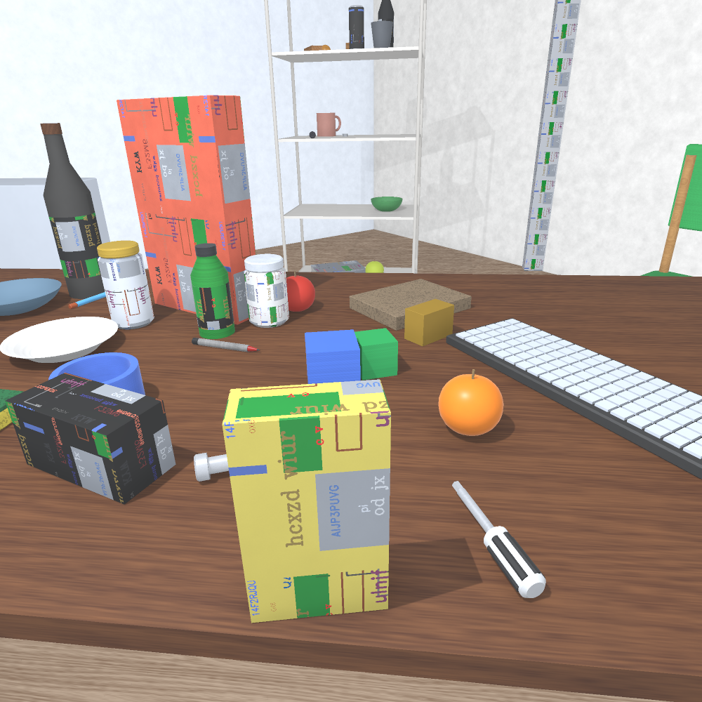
Question: Along the viewing direction, how far away is the box at pixel <189, 190>? Write numbers in words.
Answer: Seventy-eight centimetres

Question: Need depth of the cube at pixel <377, 354> from the camera. Write numbers in words.
Answer: Sixty-four centimetres

Question: I need the actual distance from the box at pixel <189, 190> to the keyboard at pixel <594, 388>, not the on-screen one. Write numbers in words.
Answer: Sixty-two centimetres

Question: Compute the norm of the vector from the pen at pixel <223, 345> to the cube at pixel <377, 354>. Write numbers in words.
Answer: Twenty-four centimetres

Question: I need to know: is the keyboard at pixel <594, 388> over 37 centimetres from the camera? True or false?
Answer: True

